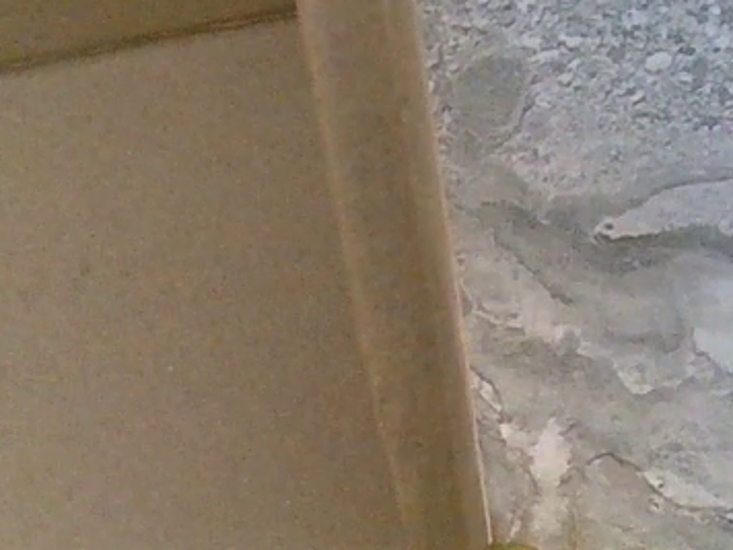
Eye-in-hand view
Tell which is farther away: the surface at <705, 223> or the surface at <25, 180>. When the surface at <705, 223> and the surface at <25, 180> are compared by camera distance, the farther is the surface at <25, 180>.
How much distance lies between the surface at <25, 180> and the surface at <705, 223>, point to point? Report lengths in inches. Measured in 3D, the distance from the surface at <25, 180> to the surface at <705, 223> is 4.0 inches.
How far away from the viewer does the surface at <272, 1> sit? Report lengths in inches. The estimated depth of the surface at <272, 1> from the camera is 4.6 inches.
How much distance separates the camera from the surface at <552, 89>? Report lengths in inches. Measured from the camera, the surface at <552, 89> is 4.3 inches away.
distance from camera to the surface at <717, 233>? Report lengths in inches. The z-distance from the camera to the surface at <717, 233> is 4.1 inches.
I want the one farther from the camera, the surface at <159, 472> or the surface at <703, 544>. From the camera's viewpoint, the farther of the surface at <159, 472> and the surface at <703, 544> is the surface at <159, 472>.
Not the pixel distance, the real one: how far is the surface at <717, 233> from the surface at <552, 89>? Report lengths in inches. The actual distance between the surface at <717, 233> and the surface at <552, 89> is close to 1.2 inches.
